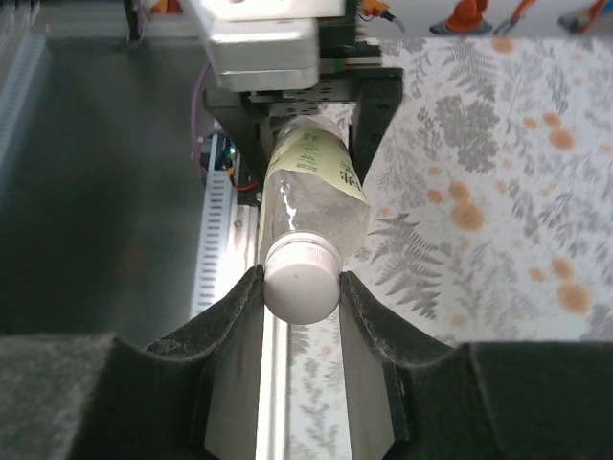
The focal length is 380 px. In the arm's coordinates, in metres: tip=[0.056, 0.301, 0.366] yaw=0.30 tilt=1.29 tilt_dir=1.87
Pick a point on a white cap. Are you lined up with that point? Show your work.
White cap: at (301, 278)
Going straight down, the gripper lands at: (303, 276)
Gap right in the picture ≈ -0.001 m
Gap up in the picture ≈ -0.005 m
Picture right, in the arm's axes = (cos(yaw), sin(yaw)) = (cos(0.30), sin(0.30)) = (0.955, 0.296)
Picture up, in the arm's axes = (-sin(yaw), cos(yaw)) = (-0.296, 0.955)
Move = gap right · picture right + gap up · picture up = -0.001 · (0.955, 0.296) + (-0.005) · (-0.296, 0.955) = (0.001, -0.005) m
Target = tip + move = (0.056, 0.301) + (0.001, -0.005) = (0.057, 0.296) m
Distance to move = √(0.001² + (-0.005)²) = 0.005 m
Lined up (within 0.02 m)? 0.005 < 0.02, so yes
